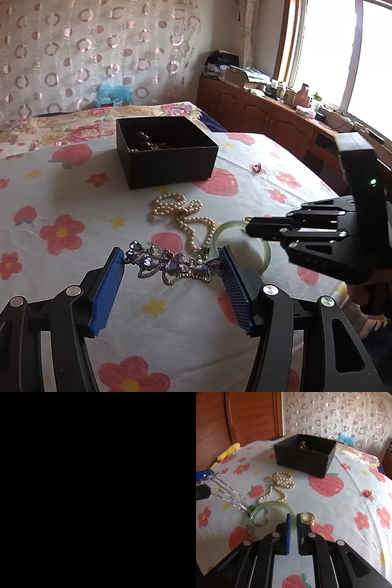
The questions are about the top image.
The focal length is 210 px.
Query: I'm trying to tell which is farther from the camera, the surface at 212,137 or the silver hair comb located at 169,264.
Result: That's the surface at 212,137.
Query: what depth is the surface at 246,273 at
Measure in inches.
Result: 3.6 in or so.
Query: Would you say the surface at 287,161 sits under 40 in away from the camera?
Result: yes
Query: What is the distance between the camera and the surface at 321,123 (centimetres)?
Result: I'd say 129.0 cm.
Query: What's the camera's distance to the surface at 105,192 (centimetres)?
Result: The depth is 24.9 cm.
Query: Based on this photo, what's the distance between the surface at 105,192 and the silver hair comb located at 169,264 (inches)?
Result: Approximately 7.0 in.
